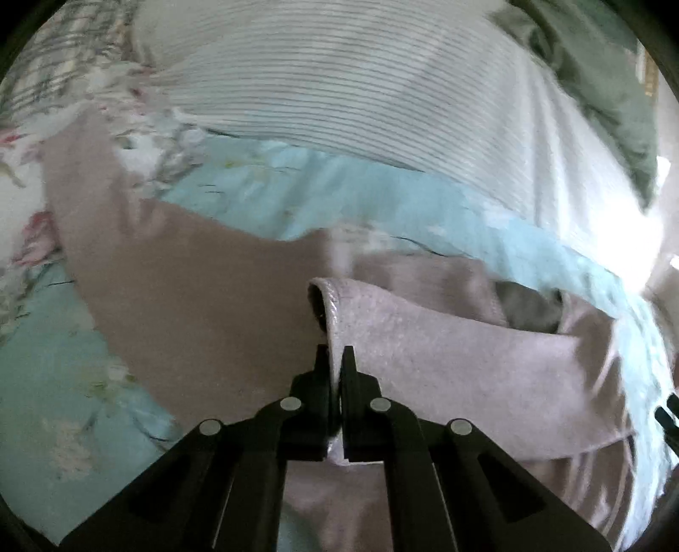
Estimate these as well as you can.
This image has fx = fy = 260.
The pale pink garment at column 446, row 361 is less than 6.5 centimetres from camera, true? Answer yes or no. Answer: no
